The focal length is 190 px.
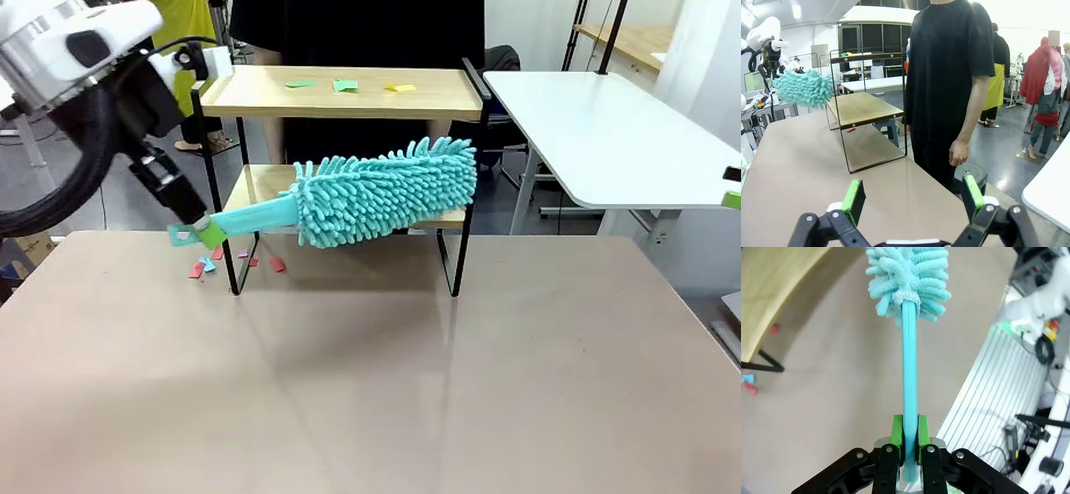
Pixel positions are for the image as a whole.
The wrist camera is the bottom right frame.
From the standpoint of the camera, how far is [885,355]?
1.390ft

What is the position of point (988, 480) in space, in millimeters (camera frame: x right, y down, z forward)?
(42, 56, 80)

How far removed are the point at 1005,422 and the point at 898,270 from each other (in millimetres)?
746

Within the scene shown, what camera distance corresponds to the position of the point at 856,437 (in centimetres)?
40.1

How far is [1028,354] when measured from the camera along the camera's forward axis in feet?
2.374

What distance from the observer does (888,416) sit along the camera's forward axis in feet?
1.381

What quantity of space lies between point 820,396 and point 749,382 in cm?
19.8

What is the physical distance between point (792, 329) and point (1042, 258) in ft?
6.282

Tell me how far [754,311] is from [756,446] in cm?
33.9

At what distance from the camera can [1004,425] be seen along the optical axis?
2.219ft

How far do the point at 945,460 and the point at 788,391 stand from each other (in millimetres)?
396

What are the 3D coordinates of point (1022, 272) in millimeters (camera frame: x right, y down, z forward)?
(1180, -1038, 1457)

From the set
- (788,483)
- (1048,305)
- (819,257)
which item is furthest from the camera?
(1048,305)

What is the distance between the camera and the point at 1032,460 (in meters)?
0.603

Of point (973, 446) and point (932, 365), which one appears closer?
point (932, 365)

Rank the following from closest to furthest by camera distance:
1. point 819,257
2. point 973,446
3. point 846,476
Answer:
point 846,476
point 819,257
point 973,446

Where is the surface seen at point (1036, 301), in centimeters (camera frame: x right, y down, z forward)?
(46.9, -26.4, 53.2)

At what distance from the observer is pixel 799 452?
1.195 ft

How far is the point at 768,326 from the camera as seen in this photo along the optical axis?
220 millimetres

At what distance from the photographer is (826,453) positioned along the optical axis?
1.251ft

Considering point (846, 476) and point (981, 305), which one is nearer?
point (846, 476)

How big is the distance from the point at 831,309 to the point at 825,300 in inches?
1.25

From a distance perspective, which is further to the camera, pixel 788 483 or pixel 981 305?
pixel 981 305
